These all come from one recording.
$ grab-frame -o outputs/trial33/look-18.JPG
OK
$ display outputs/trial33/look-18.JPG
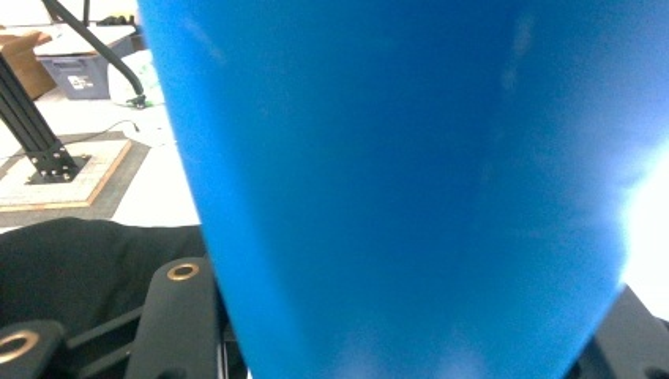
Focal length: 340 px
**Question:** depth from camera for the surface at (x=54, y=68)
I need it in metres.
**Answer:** 2.82

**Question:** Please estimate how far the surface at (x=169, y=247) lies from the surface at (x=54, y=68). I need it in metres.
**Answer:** 3.43

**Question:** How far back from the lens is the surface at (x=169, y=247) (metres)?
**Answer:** 0.36

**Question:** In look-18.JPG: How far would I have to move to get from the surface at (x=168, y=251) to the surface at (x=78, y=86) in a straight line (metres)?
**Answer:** 3.41

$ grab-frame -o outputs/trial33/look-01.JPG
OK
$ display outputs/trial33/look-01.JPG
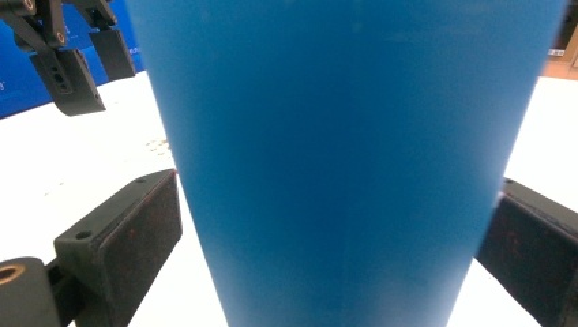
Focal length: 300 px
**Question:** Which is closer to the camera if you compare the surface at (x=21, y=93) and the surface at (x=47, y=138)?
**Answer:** surface at (x=47, y=138)

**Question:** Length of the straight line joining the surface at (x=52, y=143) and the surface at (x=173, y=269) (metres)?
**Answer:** 0.23

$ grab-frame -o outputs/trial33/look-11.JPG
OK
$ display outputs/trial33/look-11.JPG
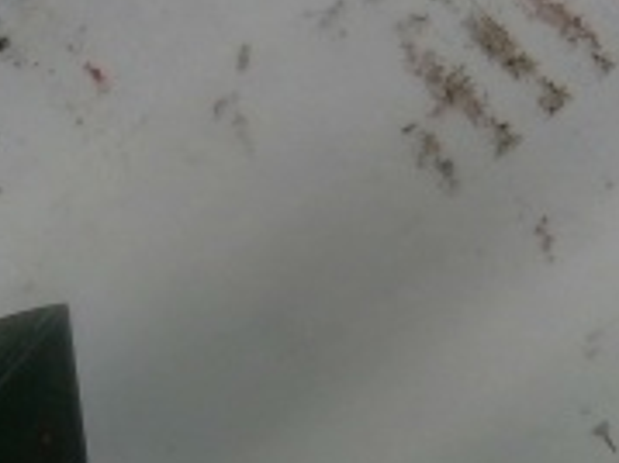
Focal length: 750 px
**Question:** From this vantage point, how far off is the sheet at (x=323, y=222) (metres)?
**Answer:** 0.14

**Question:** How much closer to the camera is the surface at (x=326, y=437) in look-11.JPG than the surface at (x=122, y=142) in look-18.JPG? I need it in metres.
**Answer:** 2.21

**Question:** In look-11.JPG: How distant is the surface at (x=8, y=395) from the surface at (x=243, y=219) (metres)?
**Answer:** 0.07

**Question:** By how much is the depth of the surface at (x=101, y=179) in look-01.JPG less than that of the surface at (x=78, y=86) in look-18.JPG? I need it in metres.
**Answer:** 2.68

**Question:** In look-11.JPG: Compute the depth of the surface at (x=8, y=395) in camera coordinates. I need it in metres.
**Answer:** 0.08

